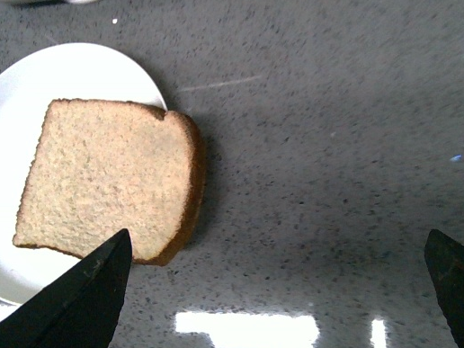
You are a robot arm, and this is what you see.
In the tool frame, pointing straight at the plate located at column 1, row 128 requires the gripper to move down.
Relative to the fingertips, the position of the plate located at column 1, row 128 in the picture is higher.
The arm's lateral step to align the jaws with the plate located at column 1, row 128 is 20 cm to the left.
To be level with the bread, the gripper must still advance 11 cm.
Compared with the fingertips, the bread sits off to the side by 9 cm to the left.
